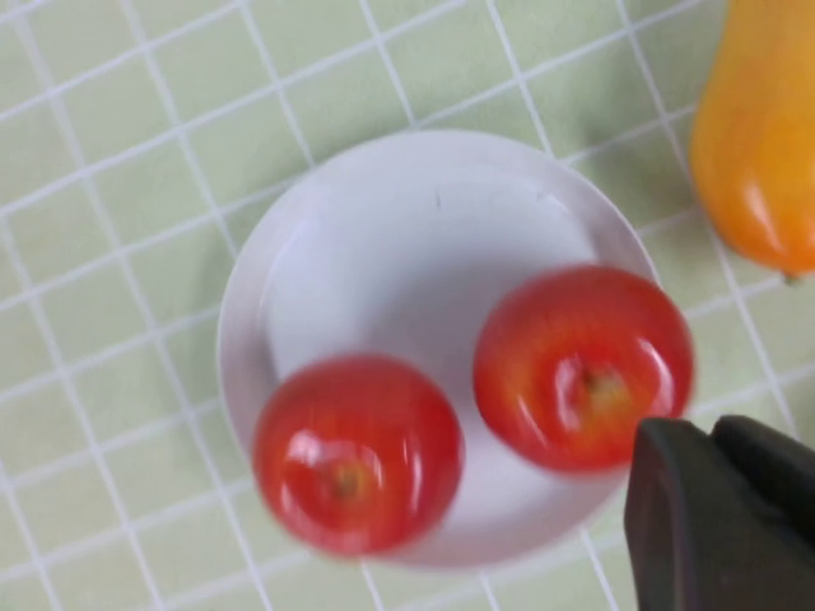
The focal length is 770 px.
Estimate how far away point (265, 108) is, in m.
0.346
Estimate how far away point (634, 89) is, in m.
0.323
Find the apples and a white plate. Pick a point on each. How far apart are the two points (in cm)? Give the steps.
Apples: pixel (358, 451), depth: about 26.9 cm
White plate: pixel (409, 242), depth: about 33.8 cm
Gap in the image plane: about 8.2 cm
Depth gap = 33.8 - 26.9 = 6.9 cm
Distance = sqrt(gap in the image plane^2 + depth gap^2) = sqrt(8.2^2 + 6.9^2) = 10.7 cm
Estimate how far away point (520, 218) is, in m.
0.330
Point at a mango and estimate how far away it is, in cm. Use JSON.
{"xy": [759, 140], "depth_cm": 26.7}
